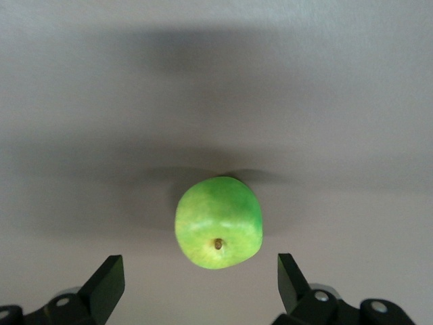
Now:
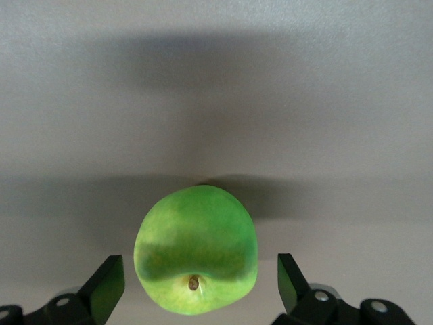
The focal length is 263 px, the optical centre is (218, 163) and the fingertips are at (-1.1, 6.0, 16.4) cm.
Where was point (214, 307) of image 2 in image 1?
[231, 263]
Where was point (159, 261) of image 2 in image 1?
[196, 227]
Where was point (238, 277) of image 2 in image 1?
[250, 240]
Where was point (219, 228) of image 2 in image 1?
[238, 206]
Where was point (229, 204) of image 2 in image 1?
[244, 191]
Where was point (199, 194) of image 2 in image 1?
[223, 183]
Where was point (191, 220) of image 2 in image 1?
[220, 200]
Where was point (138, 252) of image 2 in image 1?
[180, 222]
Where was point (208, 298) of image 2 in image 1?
[228, 255]
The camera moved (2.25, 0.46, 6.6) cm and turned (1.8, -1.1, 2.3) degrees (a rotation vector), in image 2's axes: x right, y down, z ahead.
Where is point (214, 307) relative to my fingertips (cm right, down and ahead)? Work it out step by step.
Same point in image 1: (231, 263)
Lens distortion: small
Corrected for the turn = (231, 263) rotated by (-1.8, 1.1, -2.3) degrees = (240, 272)
Shift in y = 272 - 307 = -35 px
Pixels from centre = 272 - 163 = 109 px
Depth = (focal length × move down - pixels from centre × move ahead) / shift = (263 × 0.46 - 109 × 6.6) / (-35) = (120.98 - 719.4) / (-35) = -598.42 / (-35) = 17.1 cm
Right of the camera = (x - centre x) × depth / focal length = (214 - 218) × 17.1 / 263 = -0.3 cm
Down from the camera = (y - centre y) × depth / focal length = (307 - 163) × 17.1 / 263 = 9.4 cm
From the fingertips = (right, down, depth) - fingertips = (-0.3, 9.4, 17.1) - (-1.1, 6.0, 16.4) = (0.8, 3.4, 0.7) cm
Between the fingers? no
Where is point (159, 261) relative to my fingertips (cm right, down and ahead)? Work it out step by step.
Same point in image 1: (196, 227)
Lens distortion: small
Corrected for the turn = (196, 227) rotated by (-1.8, 1.1, -2.3) degrees = (204, 236)
Shift in x = 204 - 159 = 45 px
Pixels from centre = 204 - 218 = -14 px
Depth = (focal length × move right - pixels from centre × move ahead) / shift = (263 × 2.25 - (-14) × 6.6) / 45 = (591.75 - (-92.4)) / 45 = 684.15 / 45 = 15.2 cm
Right of the camera = (x - centre x) × depth / focal length = (159 - 218) × 15.2 / 263 = -3.4 cm
Down from the camera = (y - centre y) × depth / focal length = (261 - 163) × 15.2 / 263 = 5.7 cm
From the fingertips = (right, down, depth) - fingertips = (-3.4, 5.7, 15.2) - (-1.1, 6.0, 16.4) = (-2.3, -0.3, -1.2) cm
Between the fingers? maybe
